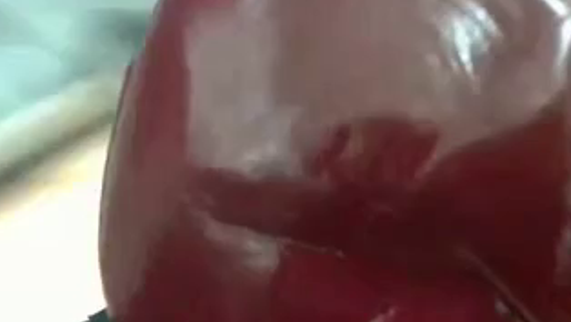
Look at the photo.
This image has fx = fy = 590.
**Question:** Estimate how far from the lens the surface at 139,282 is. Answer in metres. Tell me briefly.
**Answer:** Close to 0.066 m.

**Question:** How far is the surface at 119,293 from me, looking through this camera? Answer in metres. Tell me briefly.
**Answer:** Roughly 0.068 m.

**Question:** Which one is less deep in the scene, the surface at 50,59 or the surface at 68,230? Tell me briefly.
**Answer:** Going with the surface at 68,230.

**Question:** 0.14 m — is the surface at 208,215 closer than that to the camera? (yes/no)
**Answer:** yes

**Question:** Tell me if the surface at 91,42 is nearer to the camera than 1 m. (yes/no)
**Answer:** no

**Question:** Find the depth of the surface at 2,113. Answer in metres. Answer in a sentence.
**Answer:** I'd estimate 1.688 m.

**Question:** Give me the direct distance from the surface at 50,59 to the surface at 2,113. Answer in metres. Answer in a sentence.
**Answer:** The distance is about 0.287 m.

